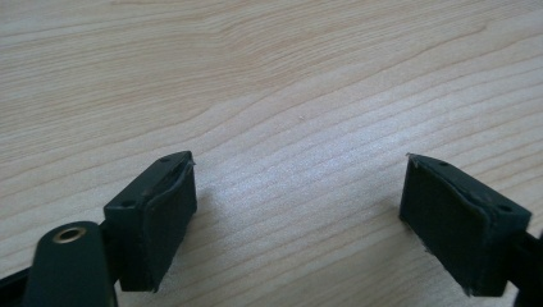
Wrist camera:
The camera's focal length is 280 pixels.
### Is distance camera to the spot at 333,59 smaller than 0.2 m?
Yes.

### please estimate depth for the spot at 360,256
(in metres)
0.105 m.

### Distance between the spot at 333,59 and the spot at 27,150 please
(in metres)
0.149 m.

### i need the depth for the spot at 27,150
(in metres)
0.119 m.

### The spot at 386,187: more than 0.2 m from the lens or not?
No.

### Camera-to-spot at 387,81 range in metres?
0.140 m.

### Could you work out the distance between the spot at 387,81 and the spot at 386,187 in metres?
0.057 m.

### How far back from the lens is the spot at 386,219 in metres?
0.111 m.

